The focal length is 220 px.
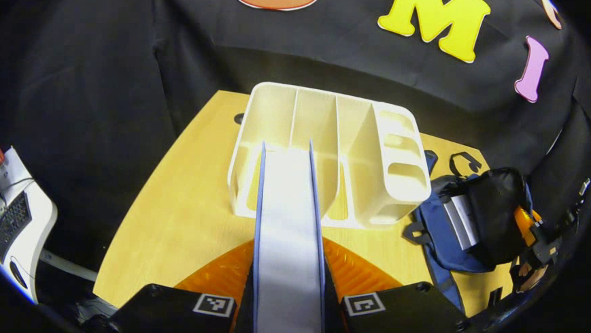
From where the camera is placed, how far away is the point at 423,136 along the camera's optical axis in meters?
0.68

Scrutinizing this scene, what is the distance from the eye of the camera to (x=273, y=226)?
0.415 feet

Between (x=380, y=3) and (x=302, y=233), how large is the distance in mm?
635

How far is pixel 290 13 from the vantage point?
0.44m

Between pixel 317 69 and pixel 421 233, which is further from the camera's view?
pixel 317 69

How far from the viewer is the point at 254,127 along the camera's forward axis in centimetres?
40.0

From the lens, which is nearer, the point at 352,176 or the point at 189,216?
the point at 189,216

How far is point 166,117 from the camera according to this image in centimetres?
70.8

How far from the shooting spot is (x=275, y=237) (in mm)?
121

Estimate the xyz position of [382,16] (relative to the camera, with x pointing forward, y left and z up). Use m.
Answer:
(0.409, -0.241, 0.454)

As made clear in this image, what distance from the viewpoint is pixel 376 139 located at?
375mm

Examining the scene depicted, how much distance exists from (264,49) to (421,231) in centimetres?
66.4

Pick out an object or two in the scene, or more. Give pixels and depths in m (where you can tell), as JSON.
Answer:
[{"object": "bookshelf", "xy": [333, 162]}, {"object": "book", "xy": [287, 244], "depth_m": 0.118}, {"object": "bag", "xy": [469, 223]}]

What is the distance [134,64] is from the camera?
0.46 m

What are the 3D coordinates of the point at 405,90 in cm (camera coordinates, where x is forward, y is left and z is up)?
(56.9, -34.6, 26.3)

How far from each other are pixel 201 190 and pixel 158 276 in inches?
8.30

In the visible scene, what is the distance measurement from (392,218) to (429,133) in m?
0.51

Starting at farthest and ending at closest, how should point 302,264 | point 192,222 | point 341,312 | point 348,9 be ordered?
point 348,9, point 192,222, point 302,264, point 341,312
